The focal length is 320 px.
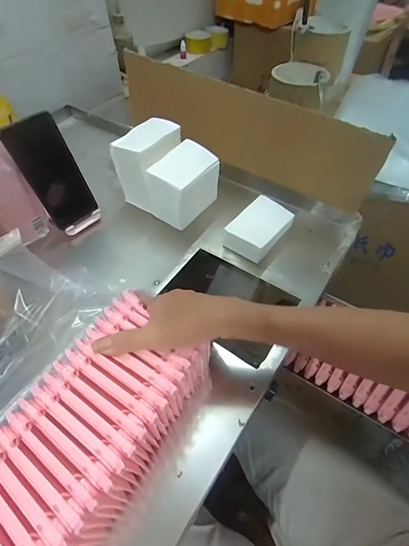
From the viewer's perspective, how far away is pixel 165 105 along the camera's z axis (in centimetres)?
59.3

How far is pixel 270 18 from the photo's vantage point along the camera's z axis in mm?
997

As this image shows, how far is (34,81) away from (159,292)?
559 millimetres

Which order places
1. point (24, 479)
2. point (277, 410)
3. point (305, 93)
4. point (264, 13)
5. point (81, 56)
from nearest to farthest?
1. point (24, 479)
2. point (305, 93)
3. point (277, 410)
4. point (81, 56)
5. point (264, 13)

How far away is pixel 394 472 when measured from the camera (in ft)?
2.893

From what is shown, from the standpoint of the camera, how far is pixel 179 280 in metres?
0.635

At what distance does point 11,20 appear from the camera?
59.2 centimetres

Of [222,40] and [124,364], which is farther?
[222,40]

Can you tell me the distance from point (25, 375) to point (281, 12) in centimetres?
117.4

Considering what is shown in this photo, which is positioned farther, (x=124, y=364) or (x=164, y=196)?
(x=164, y=196)

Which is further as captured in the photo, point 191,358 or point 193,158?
point 193,158

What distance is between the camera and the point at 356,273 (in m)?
0.719

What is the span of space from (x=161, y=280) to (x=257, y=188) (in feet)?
0.856

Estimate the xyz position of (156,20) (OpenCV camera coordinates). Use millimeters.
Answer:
(-176, -930, 1170)

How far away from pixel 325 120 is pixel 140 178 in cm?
28.8

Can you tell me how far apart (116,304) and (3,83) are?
57.1 cm

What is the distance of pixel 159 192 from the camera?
49.6 centimetres

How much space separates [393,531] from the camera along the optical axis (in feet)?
1.343

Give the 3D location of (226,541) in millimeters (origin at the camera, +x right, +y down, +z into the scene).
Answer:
(30, 368, 436)

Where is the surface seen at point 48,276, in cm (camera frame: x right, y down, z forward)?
(-21.6, 0.5, 43.9)

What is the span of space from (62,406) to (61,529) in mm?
90

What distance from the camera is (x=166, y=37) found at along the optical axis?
1197 mm

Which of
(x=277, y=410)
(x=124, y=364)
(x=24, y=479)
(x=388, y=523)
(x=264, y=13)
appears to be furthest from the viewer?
(x=264, y=13)
